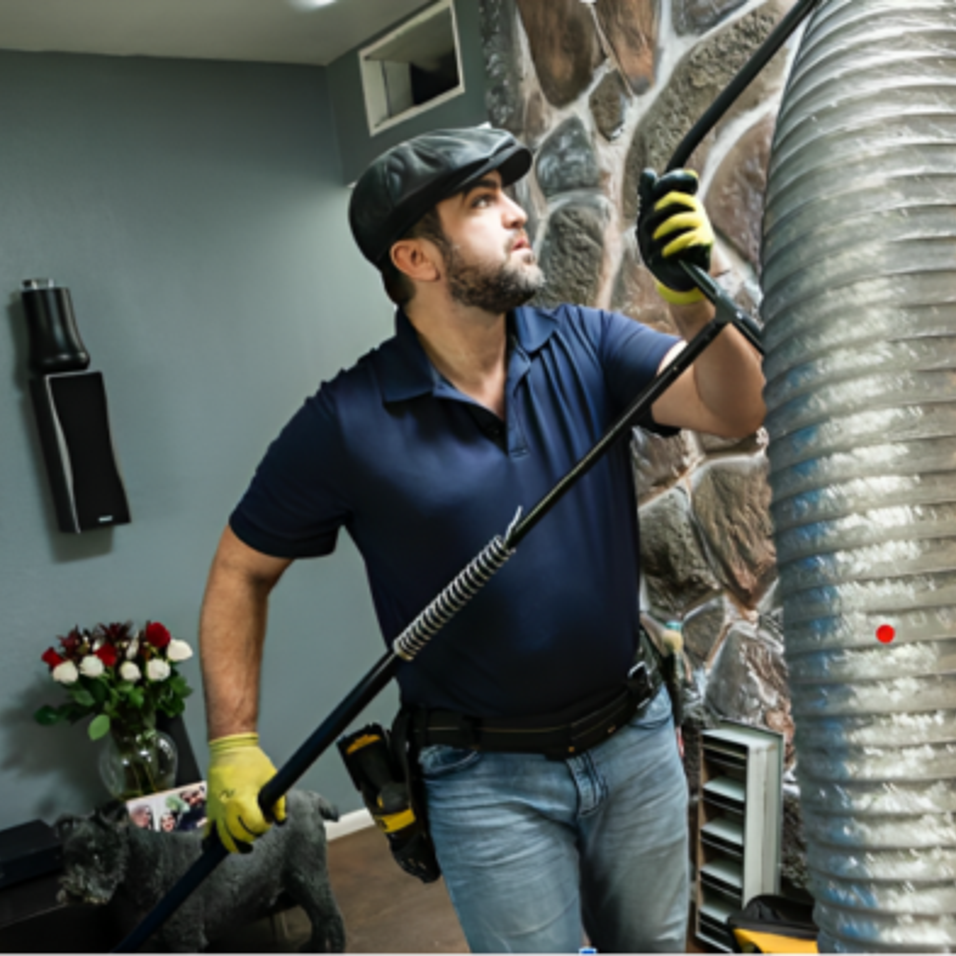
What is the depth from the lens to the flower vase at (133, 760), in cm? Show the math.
Opposite edges: (97, 764), (178, 764)
True size across the view: about 21.0 cm
Apparent size = 178 - 97 = 81 px
Focal length: about 1060 px
Distance = focal length * true size / apparent size = 1060 * 21.0 / 81 = 274.8 cm
